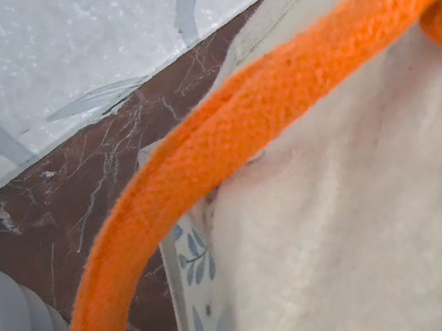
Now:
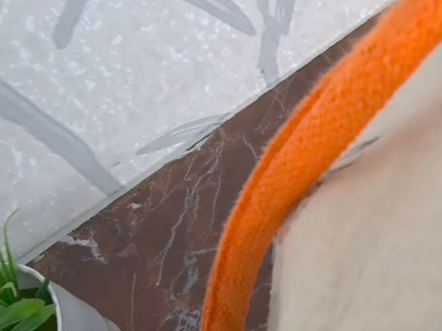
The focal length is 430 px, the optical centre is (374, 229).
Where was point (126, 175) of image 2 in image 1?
[37, 143]
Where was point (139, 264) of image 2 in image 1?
[57, 232]
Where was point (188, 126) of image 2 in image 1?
[103, 89]
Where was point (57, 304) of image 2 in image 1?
out of view
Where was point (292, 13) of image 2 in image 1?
out of view
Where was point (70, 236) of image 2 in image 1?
out of view
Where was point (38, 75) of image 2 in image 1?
out of view
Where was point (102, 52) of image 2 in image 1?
out of view
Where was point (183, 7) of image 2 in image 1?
out of view
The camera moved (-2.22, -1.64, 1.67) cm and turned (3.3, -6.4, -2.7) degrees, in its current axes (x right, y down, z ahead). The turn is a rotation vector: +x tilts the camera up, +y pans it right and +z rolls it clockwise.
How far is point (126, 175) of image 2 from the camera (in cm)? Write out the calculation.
In image 1: (37, 143)
Lens distortion: small, but non-square pixels can throw off triangulation
Depth by eye ≈ 45.2 cm
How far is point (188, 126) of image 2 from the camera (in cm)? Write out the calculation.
In image 1: (103, 89)
Lens distortion: small, but non-square pixels can throw off triangulation
Depth by eye ≈ 45.8 cm
